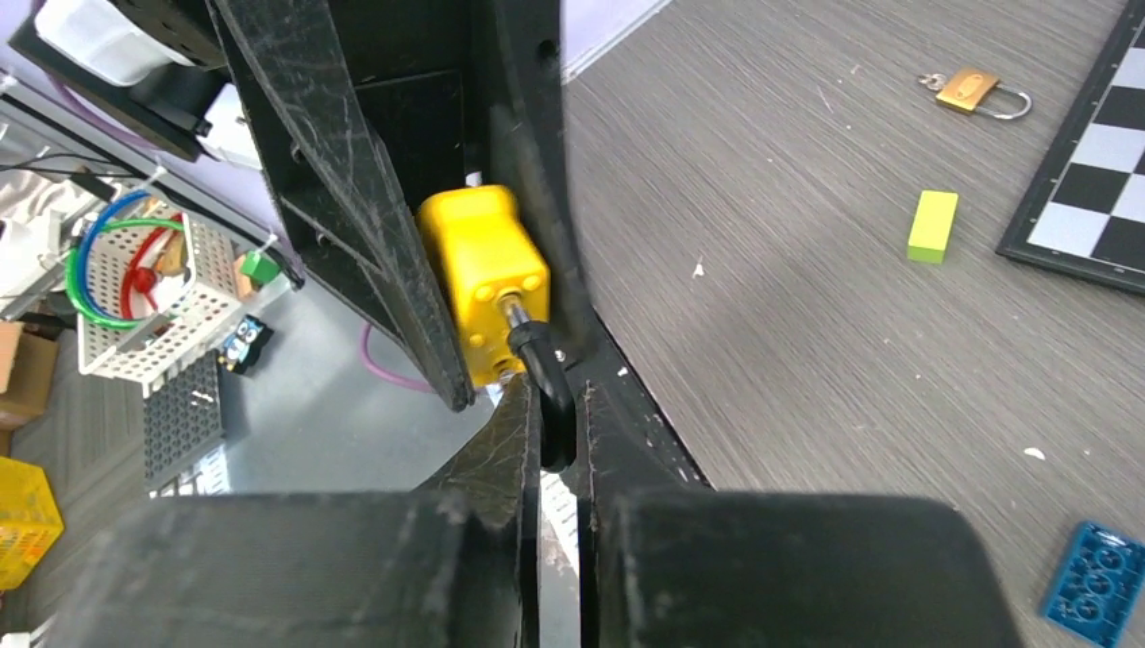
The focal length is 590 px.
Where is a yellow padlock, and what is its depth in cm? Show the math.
Location: (484, 286)
Edges: (450, 294), (544, 262)
Size in the image = sqrt((544 - 450)^2 + (294 - 262)^2) = 99 px
Actual size ≈ 2.5 cm
Distance from the camera = focal length * actual size / size in the image = 590 * 2.5 / 99 = 14.9 cm
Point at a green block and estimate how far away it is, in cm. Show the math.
Location: (930, 224)
Edges: (923, 262), (940, 191)
Size in the image = sqrt((940 - 923)^2 + (262 - 191)^2) = 73 px
Actual size ≈ 5.6 cm
Distance from the camera = focal length * actual size / size in the image = 590 * 5.6 / 73 = 45.3 cm
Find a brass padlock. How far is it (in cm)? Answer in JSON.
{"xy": [975, 92], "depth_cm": 48.0}
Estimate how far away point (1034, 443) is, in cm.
38.3
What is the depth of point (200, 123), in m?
0.430
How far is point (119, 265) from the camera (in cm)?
90.0
